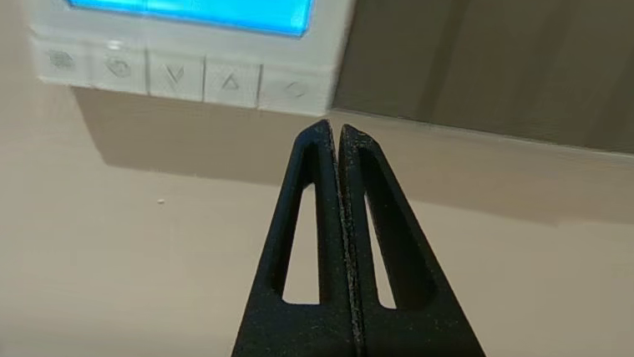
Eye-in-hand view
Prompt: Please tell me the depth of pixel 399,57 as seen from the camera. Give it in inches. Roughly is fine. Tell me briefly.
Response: The distance between the lens and pixel 399,57 is 6 inches.

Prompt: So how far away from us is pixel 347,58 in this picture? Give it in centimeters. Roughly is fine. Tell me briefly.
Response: From the viewpoint of this photo, pixel 347,58 is 15 centimeters away.

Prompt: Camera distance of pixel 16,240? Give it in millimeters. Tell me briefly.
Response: In camera coordinates, pixel 16,240 has a depth of 220 millimeters.

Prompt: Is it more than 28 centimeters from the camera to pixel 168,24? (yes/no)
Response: no

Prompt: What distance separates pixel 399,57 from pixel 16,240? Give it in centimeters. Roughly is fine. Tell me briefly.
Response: The distance from pixel 399,57 to pixel 16,240 is 17 centimeters.

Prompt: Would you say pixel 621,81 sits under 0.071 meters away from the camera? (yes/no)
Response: no

